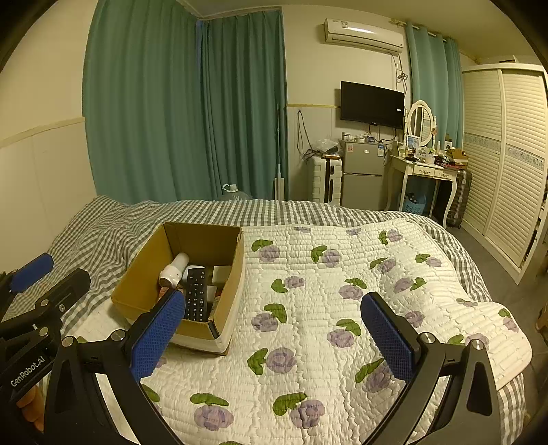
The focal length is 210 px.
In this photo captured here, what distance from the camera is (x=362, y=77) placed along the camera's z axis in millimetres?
1665

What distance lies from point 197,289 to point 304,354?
22.1 cm

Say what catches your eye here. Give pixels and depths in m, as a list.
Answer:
- white quilt (343,308): 0.370 m
- white dressing table (425,171): 1.606 m

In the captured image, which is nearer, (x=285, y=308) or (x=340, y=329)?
(x=340, y=329)

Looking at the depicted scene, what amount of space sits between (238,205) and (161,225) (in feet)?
1.039

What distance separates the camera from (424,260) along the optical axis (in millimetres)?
390

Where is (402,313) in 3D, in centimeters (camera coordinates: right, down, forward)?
(22.0, 14.4, 29.3)

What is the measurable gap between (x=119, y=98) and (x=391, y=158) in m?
2.483

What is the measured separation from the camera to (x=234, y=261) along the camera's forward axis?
0.335m

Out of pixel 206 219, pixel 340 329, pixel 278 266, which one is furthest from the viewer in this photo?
pixel 206 219

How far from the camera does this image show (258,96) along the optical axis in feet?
6.459

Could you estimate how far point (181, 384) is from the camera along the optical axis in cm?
22.5

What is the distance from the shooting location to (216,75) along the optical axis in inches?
72.85

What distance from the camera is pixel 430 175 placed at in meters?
1.610

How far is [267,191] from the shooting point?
247.0cm

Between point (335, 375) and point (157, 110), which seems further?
point (157, 110)

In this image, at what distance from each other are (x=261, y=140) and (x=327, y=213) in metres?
1.867

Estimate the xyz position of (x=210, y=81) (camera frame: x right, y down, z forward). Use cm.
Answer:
(-71.2, -167.4, 187.4)
